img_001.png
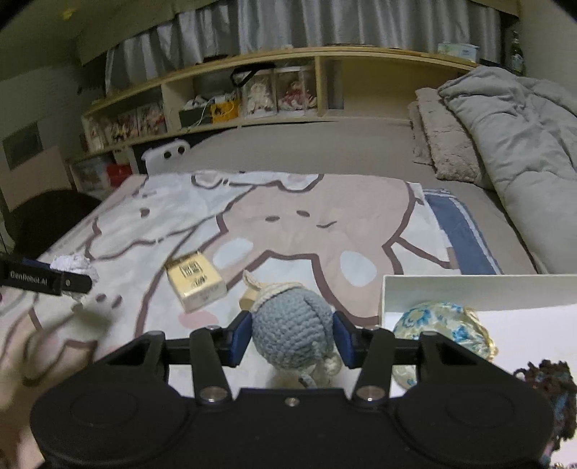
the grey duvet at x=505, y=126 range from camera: 0.405 metres
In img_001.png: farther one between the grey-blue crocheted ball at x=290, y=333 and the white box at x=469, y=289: the white box
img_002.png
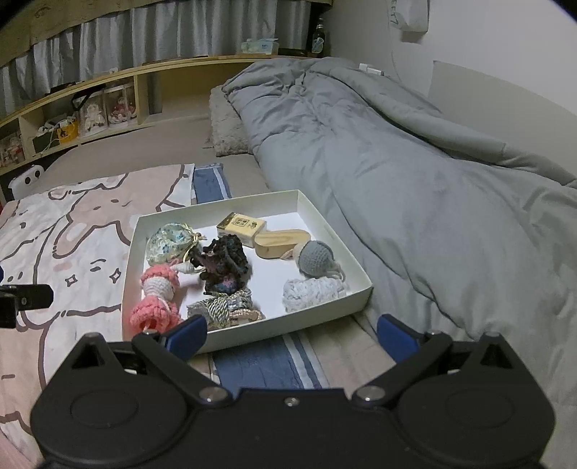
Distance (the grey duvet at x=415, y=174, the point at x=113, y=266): 0.544 metres
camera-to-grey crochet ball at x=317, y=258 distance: 0.372 metres
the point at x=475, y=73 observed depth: 0.526 metres
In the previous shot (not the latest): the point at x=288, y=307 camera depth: 0.124 metres
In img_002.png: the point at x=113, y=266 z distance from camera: 0.395 metres
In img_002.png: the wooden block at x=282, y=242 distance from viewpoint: 0.418 metres
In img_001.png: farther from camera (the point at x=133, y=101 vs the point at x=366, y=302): the point at x=133, y=101
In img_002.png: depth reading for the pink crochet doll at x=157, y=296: 0.304 metres
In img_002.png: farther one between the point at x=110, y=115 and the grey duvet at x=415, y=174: the point at x=110, y=115
